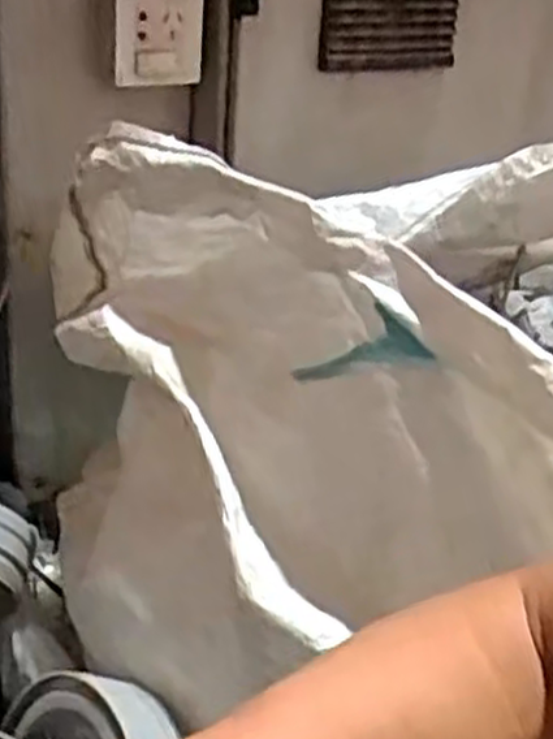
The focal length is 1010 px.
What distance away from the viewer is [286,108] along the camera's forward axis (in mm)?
1028

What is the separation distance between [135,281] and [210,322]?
0.365 feet

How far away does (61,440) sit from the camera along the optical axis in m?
1.21

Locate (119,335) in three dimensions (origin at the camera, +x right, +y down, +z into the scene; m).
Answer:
(-0.101, -0.022, 0.641)

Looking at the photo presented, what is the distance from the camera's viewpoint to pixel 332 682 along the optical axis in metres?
0.36

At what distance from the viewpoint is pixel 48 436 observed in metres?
1.20

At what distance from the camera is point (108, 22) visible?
3.143 feet

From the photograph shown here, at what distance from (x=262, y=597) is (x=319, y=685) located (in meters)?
0.20

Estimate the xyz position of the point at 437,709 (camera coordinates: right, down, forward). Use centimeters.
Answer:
(5.6, 11.9, 35.9)

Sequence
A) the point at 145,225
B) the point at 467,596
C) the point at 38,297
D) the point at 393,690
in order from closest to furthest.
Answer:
1. the point at 393,690
2. the point at 467,596
3. the point at 145,225
4. the point at 38,297

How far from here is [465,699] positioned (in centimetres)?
36.2

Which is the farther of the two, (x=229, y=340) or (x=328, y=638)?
(x=229, y=340)

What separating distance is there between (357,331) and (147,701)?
10.54 inches

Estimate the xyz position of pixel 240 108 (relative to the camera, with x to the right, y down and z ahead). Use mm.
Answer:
(-37, -258, 996)

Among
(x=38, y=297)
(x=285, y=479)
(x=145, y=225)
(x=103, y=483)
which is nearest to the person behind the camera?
(x=285, y=479)

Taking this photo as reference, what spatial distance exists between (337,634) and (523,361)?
7.24 inches

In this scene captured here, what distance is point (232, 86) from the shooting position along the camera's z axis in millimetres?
981

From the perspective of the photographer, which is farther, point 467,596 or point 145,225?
point 145,225

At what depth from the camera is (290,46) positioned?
3.238 ft

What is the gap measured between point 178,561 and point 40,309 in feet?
1.69

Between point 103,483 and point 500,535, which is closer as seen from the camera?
point 500,535

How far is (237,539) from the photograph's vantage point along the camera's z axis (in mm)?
571

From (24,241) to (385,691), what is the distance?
0.75 meters
